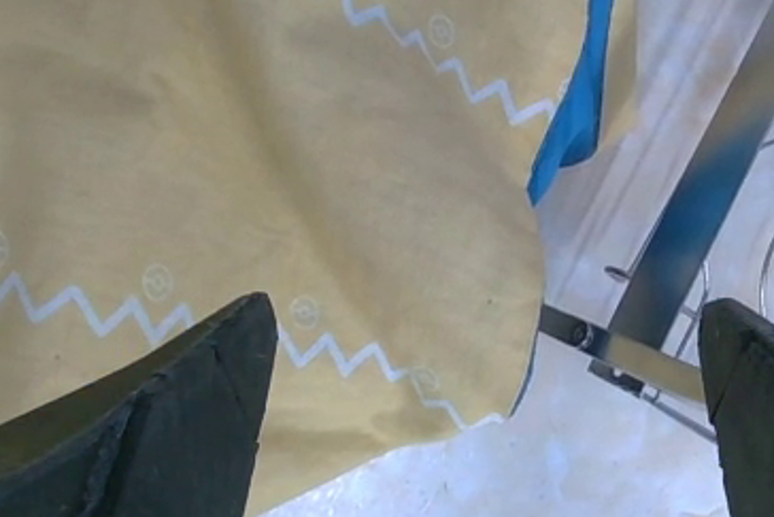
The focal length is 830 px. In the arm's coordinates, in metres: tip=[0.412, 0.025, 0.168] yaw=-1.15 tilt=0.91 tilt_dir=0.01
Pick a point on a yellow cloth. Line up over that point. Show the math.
Yellow cloth: pixel (190, 1)
Where the gripper would land: (301, 248)
Offset right in the picture ≈ -0.035 m
Offset up in the picture ≈ 0.077 m
Picture right, in the arm's axes = (cos(yaw), sin(yaw)) = (cos(-1.15), sin(-1.15)) = (0.408, -0.913)
Picture up, in the arm's axes = (-sin(yaw), cos(yaw)) = (0.913, 0.408)
Move = offset right * picture right + offset up * picture up = -0.035 * (0.408, -0.913) + 0.077 * (0.913, 0.408) = (0.056, 0.063) m
Target = tip + move = (0.412, 0.025) + (0.056, 0.063) = (0.468, 0.088) m
Length of the move = sqrt(0.056^2 + 0.063^2) = 0.084 m
Already lined up (within 0.02 m)? 0.084 >= 0.02, so no
